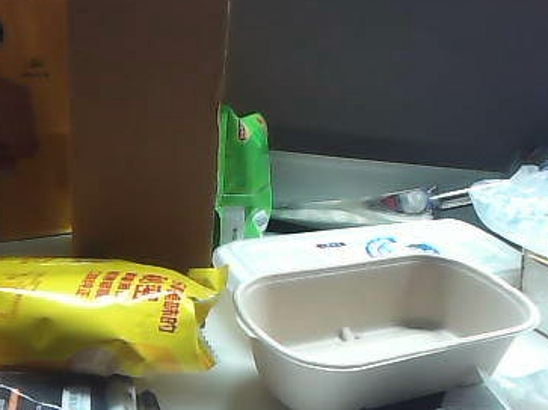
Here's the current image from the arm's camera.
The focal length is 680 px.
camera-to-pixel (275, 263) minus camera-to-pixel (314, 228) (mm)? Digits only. -139
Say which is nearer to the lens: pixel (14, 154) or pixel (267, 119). pixel (14, 154)
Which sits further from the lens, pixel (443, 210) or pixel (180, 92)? pixel (443, 210)
